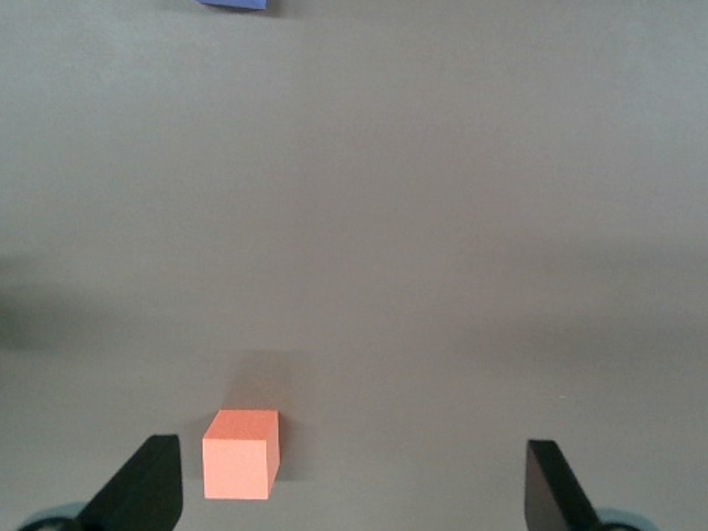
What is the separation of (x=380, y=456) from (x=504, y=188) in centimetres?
30.5

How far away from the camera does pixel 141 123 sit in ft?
1.797

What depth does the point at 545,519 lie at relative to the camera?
130 millimetres

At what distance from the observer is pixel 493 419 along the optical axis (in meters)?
0.604

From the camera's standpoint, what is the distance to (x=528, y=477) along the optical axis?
0.141m

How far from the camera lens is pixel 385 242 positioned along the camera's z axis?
22.21 inches

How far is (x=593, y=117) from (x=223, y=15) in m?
0.351

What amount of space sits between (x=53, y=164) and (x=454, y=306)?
403mm

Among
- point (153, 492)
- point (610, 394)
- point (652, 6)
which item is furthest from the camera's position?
point (610, 394)

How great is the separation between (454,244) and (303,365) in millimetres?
194

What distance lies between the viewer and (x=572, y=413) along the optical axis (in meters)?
0.598

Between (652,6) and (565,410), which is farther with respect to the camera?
(565,410)

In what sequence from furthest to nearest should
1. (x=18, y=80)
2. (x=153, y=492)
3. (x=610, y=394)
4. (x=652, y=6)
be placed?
(x=610, y=394)
(x=18, y=80)
(x=652, y=6)
(x=153, y=492)

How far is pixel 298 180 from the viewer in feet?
1.817

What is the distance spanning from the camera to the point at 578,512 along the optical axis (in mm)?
116

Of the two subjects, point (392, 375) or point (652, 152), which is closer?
point (652, 152)

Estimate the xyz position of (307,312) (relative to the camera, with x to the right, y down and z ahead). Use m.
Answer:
(-0.045, 0.046, 0.586)

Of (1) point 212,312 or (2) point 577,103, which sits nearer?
(2) point 577,103

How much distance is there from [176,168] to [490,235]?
30.4 centimetres

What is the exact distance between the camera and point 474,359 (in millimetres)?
589

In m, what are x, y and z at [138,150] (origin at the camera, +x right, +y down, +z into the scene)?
(-0.200, -0.107, 0.554)

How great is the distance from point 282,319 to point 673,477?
448mm

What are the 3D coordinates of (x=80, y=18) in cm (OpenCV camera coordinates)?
(-24.3, -22.0, 52.7)
